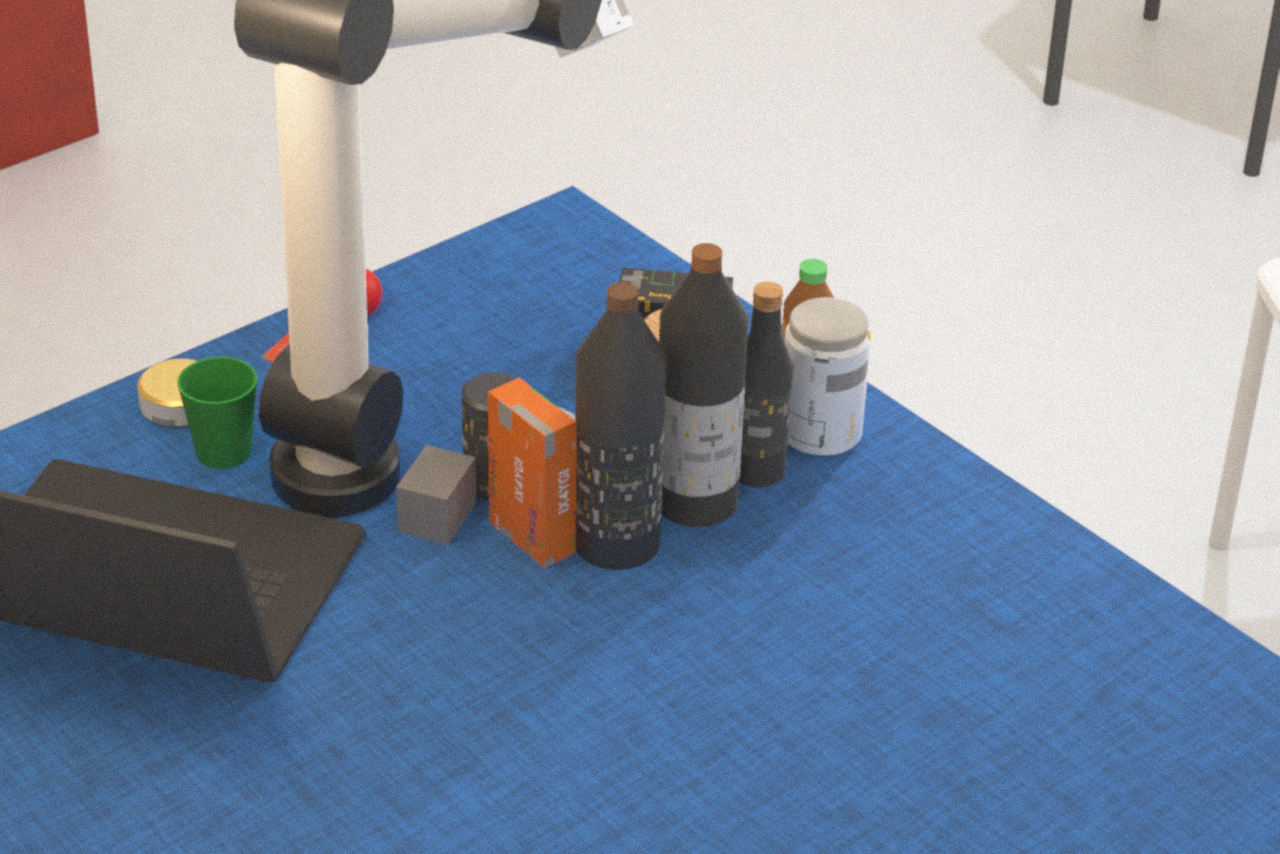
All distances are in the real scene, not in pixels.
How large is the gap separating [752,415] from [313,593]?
48.6 cm

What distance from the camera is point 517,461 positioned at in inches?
107.13

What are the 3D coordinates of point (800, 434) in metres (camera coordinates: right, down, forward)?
(0.170, 0.008, 2.903)

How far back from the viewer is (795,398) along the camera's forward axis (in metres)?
2.882

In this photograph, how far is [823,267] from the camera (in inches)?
114.51

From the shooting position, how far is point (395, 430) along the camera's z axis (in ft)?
9.307

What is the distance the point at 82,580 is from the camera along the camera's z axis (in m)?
2.565

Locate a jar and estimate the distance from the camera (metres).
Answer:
(827, 375), 2.847 metres

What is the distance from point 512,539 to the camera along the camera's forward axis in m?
2.791

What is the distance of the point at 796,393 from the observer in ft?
9.441

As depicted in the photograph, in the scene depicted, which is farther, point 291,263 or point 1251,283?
point 1251,283

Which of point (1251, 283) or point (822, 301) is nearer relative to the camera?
point (822, 301)

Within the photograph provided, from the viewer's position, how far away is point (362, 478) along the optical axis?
9.233 ft

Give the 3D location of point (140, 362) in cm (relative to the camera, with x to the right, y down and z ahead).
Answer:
(-74.4, -9.6, 408.3)

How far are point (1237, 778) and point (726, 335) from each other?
2.109 feet

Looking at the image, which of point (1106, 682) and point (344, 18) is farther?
point (1106, 682)

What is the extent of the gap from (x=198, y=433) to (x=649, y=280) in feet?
1.748

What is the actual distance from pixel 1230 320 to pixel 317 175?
2040 mm
